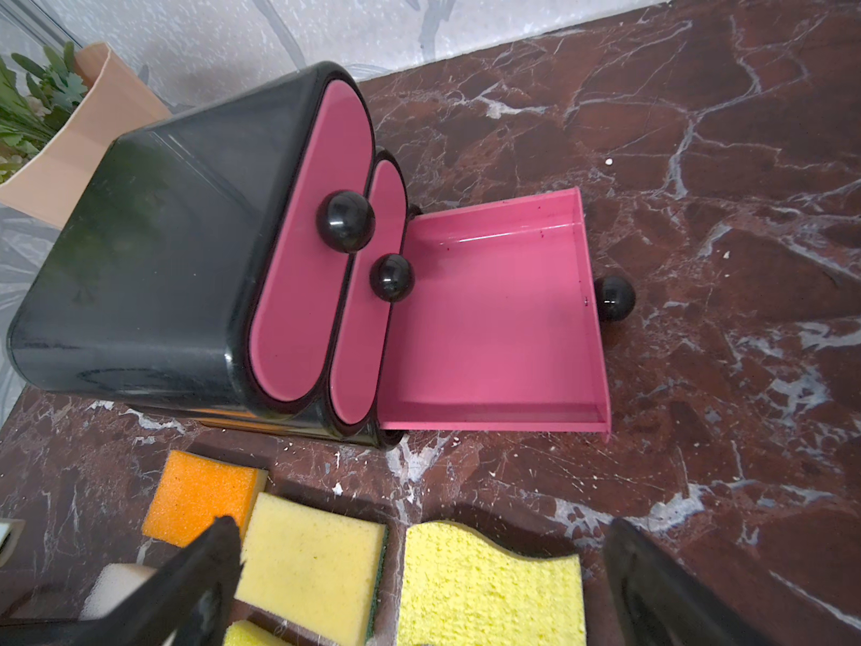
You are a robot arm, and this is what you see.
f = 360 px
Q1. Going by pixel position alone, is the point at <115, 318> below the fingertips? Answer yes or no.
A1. no

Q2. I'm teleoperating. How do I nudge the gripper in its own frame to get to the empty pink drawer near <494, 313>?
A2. right: 61 mm, then down: 37 mm, then forward: 210 mm

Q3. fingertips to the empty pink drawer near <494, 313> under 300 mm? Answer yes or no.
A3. yes

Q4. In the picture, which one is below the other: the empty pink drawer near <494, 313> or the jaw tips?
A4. the jaw tips

